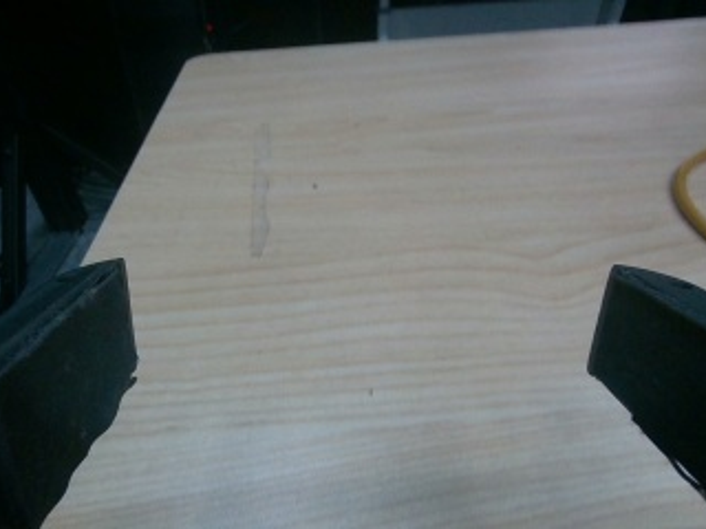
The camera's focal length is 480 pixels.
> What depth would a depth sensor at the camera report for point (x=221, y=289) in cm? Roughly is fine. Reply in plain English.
Somewhere near 19 cm.
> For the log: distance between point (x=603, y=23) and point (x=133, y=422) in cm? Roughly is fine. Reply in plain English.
It's about 199 cm.
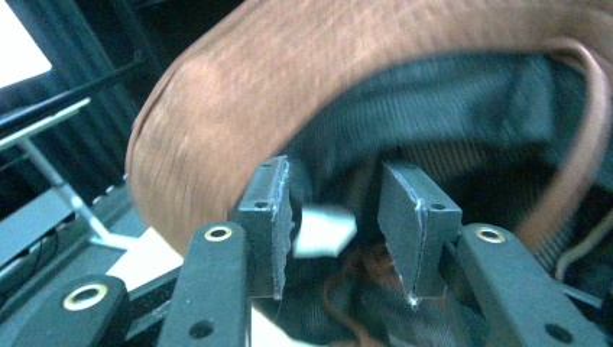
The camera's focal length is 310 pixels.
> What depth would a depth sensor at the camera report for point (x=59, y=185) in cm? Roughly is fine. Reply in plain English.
Somewhere near 150 cm.
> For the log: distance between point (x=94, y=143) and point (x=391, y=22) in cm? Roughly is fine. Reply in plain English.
It's about 247 cm.
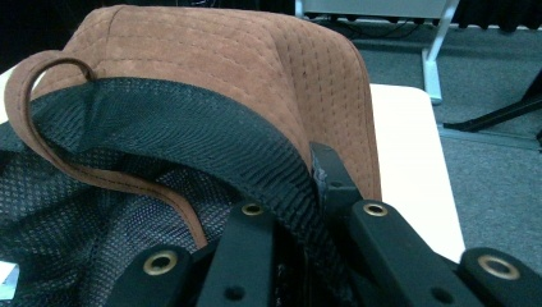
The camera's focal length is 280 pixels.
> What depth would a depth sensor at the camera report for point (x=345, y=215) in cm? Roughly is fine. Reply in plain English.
Somewhere near 8 cm.
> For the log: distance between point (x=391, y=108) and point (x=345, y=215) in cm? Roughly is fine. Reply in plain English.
It's about 38 cm.
